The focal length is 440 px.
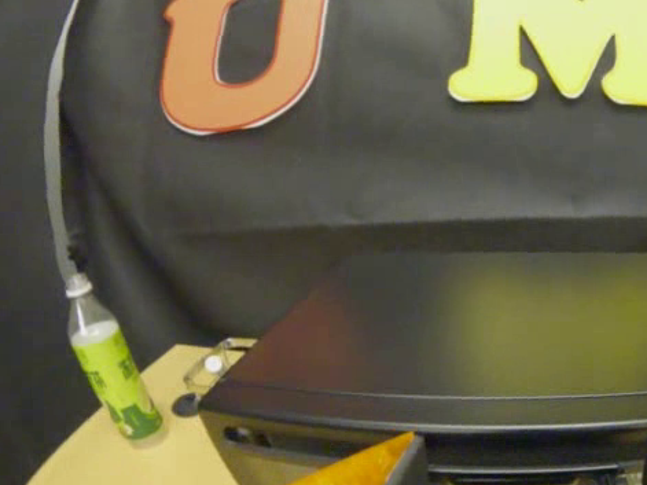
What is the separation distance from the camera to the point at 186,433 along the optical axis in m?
0.445

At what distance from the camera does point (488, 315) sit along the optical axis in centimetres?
22.1

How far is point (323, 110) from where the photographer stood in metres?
0.563

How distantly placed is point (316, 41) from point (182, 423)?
1.841 ft

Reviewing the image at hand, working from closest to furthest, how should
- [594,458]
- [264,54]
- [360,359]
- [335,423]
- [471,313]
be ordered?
[594,458]
[335,423]
[360,359]
[471,313]
[264,54]

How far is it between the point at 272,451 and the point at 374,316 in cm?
10.8

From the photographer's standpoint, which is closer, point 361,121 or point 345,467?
point 345,467

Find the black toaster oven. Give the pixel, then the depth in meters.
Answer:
(541, 334), 0.189 meters

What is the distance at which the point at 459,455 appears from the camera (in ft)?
0.446

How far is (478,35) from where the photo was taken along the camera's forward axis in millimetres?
493

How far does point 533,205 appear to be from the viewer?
1.591ft

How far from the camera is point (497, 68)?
1.602 ft

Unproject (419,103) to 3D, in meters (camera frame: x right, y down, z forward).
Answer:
(0.106, -0.199, 0.524)

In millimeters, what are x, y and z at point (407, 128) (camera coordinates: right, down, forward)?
(95, -162, 531)

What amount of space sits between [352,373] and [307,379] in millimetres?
21

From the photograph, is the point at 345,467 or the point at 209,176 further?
the point at 209,176

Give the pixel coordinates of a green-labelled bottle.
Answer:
(113, 368)

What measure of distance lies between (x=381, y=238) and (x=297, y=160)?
16.4 centimetres

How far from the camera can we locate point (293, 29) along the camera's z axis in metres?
0.568
